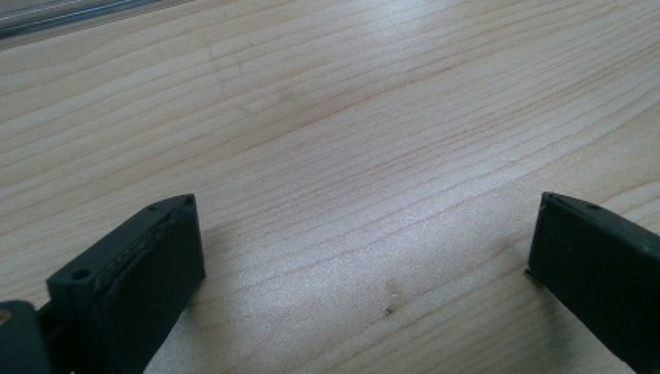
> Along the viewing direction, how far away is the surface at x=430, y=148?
approximately 11.5 cm
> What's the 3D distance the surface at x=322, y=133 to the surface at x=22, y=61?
approximately 12.6 cm
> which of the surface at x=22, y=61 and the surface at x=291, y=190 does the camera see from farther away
the surface at x=22, y=61
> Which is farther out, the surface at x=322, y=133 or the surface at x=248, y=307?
the surface at x=322, y=133
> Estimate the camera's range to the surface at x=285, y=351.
approximately 8.9 cm
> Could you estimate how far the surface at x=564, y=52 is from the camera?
approximately 13.4 cm
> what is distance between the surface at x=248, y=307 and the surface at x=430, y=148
approximately 7.6 cm
